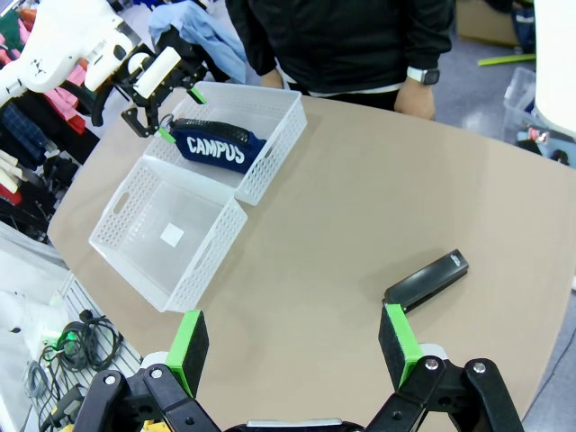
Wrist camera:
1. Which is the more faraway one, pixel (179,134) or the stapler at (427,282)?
pixel (179,134)
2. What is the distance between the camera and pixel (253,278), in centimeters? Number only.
50.1
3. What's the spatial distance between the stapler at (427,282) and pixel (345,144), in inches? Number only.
11.2
